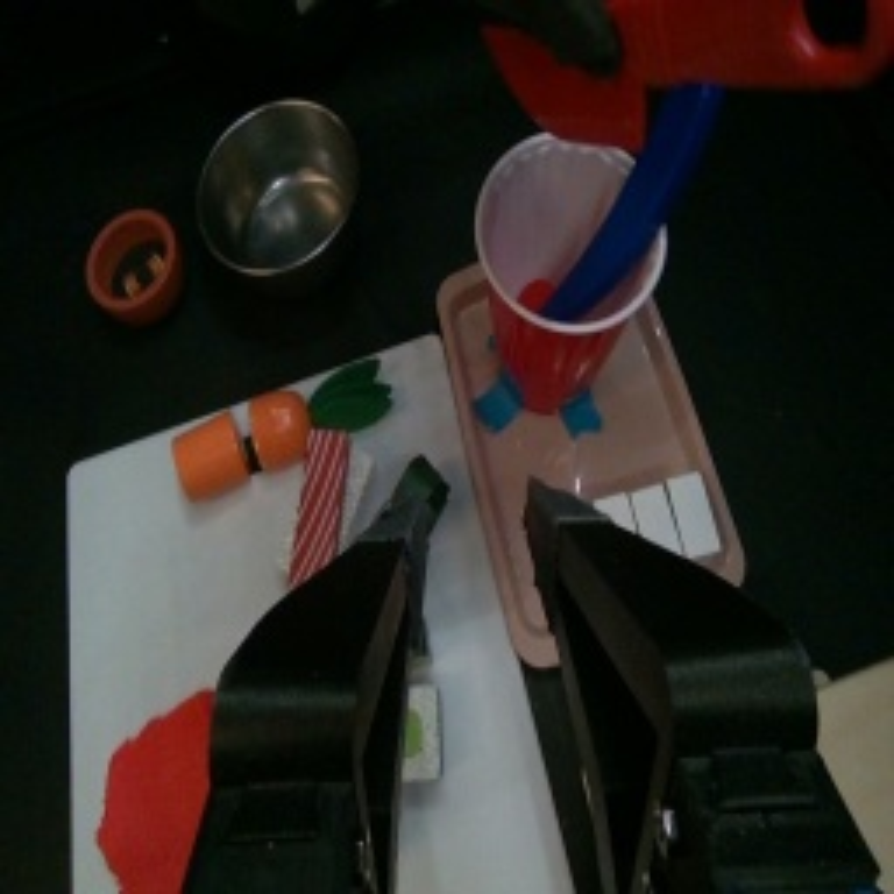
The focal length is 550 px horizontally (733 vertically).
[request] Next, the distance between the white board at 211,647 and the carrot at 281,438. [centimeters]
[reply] Approximately 10.2 centimeters
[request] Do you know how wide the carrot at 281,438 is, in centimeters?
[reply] Approximately 3.4 centimeters
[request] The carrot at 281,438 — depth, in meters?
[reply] Approximately 0.338 meters
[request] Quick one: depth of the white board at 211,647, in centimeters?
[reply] Approximately 32.7 centimeters
